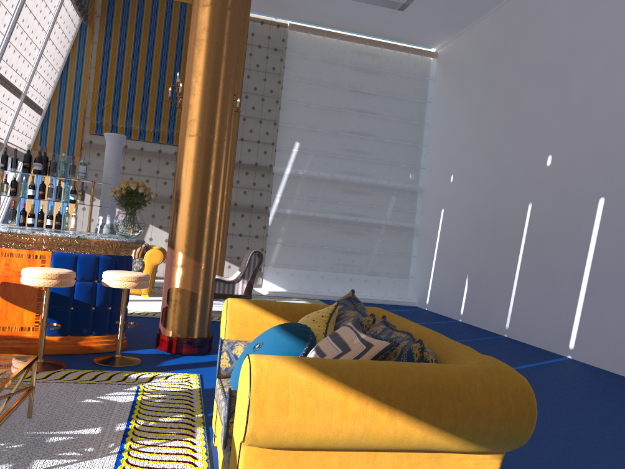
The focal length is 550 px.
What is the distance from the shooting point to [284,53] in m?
11.9

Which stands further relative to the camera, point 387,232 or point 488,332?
point 387,232

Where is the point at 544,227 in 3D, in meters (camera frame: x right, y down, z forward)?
(3.45, -0.11, 8.14)

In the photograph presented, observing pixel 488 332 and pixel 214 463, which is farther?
pixel 488 332

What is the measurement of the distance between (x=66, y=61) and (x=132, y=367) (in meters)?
8.34

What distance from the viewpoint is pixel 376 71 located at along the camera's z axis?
12217mm

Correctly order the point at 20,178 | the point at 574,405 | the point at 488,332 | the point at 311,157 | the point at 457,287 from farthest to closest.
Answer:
the point at 311,157 → the point at 457,287 → the point at 488,332 → the point at 20,178 → the point at 574,405

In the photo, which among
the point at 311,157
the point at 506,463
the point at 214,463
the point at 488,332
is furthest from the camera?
the point at 311,157

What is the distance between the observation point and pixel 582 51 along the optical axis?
7.72m

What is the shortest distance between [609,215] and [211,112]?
199 inches

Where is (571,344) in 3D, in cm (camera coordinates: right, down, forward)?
(347, 147, 733)

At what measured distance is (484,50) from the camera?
34.2 feet

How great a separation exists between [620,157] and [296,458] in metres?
6.58

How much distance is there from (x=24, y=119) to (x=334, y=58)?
6.22m

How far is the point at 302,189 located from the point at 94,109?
4.41 meters

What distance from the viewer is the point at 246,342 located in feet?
9.87

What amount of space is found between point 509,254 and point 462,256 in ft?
5.13

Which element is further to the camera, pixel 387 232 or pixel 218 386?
pixel 387 232

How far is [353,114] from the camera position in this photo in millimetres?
12110

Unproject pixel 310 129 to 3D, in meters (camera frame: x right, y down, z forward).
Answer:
(-0.03, -2.25, 11.90)

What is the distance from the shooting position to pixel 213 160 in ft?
17.6

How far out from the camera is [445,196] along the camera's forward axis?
11.4 metres

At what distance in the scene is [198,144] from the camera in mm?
5329
